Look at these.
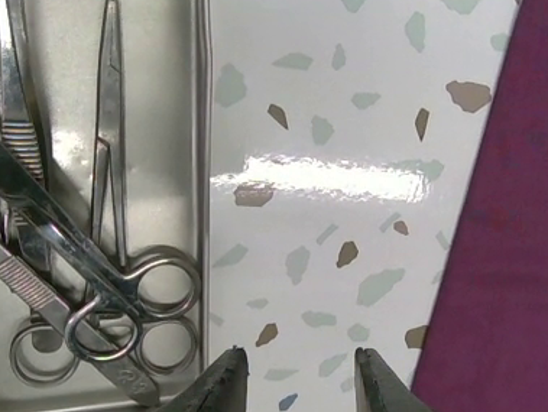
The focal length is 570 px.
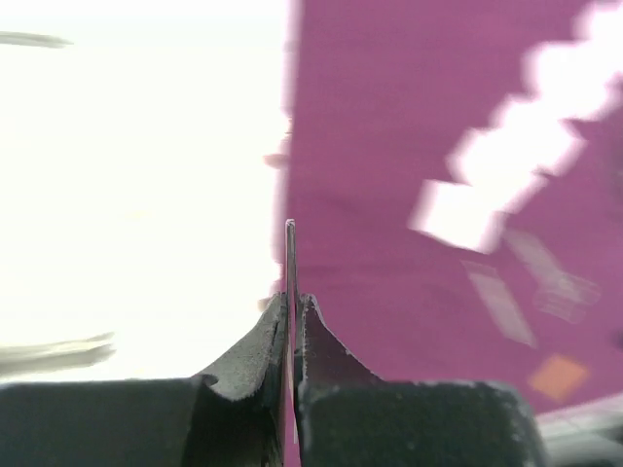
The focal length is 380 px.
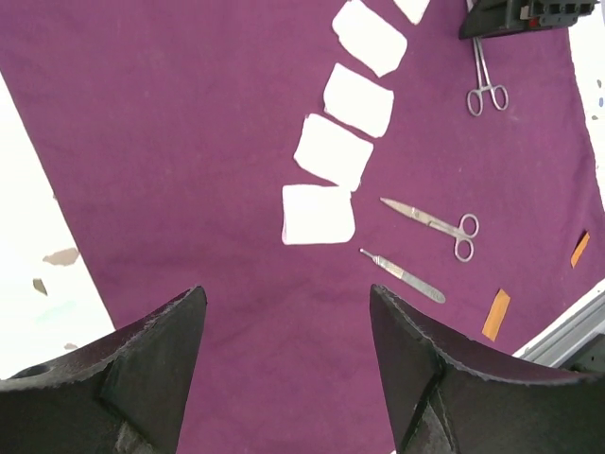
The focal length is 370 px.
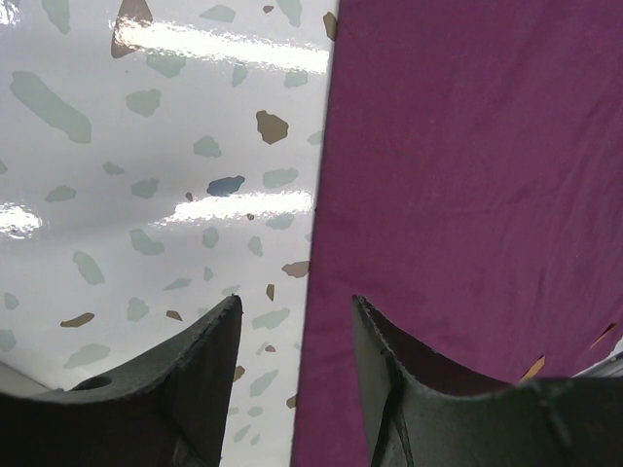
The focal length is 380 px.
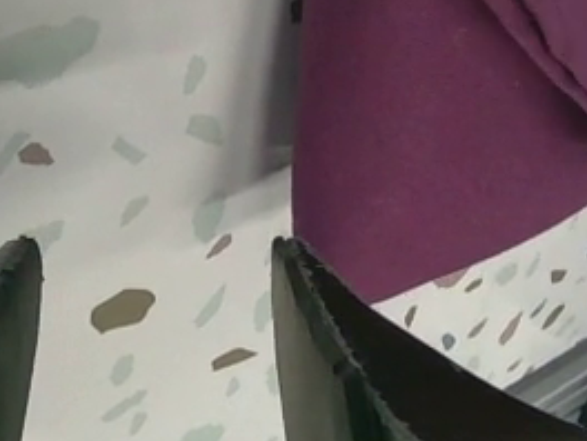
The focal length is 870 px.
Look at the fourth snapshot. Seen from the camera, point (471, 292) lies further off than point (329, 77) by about 14.7 cm.
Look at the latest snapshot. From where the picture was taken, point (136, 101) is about 18.0 cm away.
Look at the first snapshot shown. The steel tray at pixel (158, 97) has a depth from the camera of 19.4 cm.
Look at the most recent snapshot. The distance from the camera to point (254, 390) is 29.4 cm.
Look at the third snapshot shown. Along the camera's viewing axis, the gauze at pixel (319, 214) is 31.9 cm out.
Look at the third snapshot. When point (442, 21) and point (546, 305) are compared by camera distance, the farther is point (546, 305).
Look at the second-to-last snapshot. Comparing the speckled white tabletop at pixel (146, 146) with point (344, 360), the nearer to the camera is the speckled white tabletop at pixel (146, 146).
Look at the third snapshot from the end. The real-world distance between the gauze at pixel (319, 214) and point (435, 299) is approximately 16.0 cm.
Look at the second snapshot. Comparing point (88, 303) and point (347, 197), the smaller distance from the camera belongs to point (88, 303).
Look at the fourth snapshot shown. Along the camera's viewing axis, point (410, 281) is 29.1 cm out.
